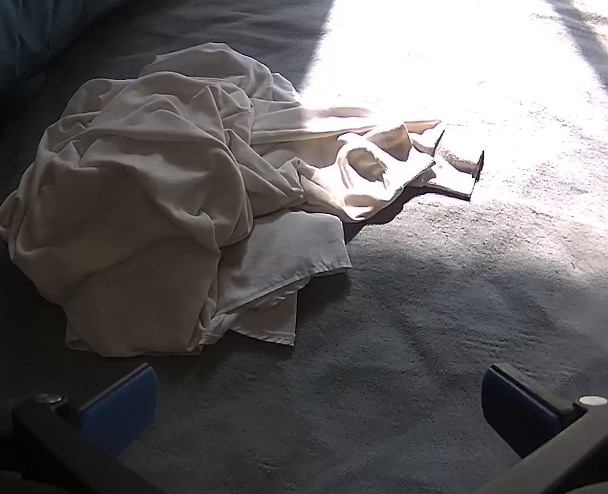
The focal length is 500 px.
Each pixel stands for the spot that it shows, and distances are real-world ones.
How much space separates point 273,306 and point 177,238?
106mm

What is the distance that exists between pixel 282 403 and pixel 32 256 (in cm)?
26.5

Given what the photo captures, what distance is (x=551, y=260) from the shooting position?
0.491m

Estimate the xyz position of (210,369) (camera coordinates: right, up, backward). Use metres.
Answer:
(-0.082, -0.108, -0.440)

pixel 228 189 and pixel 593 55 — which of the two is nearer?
pixel 228 189

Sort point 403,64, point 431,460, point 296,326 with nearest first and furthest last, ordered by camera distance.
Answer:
point 431,460
point 296,326
point 403,64

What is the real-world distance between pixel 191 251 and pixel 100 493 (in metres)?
0.400

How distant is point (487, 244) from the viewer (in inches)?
19.76

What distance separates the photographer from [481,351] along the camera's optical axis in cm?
43.9

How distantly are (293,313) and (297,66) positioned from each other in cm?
36.3

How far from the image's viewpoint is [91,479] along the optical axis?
6.4 centimetres

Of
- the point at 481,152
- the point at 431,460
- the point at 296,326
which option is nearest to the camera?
the point at 431,460

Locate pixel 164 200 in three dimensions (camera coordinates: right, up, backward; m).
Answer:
(-0.121, 0.040, -0.434)

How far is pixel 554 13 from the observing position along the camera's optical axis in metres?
0.770

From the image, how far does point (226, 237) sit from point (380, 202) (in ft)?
0.531

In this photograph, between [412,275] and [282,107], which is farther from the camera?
[282,107]

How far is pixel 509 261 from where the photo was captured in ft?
1.610

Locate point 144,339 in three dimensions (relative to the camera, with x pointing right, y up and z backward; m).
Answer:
(-0.144, -0.083, -0.442)

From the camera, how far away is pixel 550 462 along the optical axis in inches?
2.64

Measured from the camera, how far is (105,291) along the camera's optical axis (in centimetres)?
44.2

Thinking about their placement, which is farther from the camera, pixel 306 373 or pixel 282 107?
pixel 282 107

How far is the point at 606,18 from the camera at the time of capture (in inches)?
30.68

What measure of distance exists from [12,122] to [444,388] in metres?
0.631
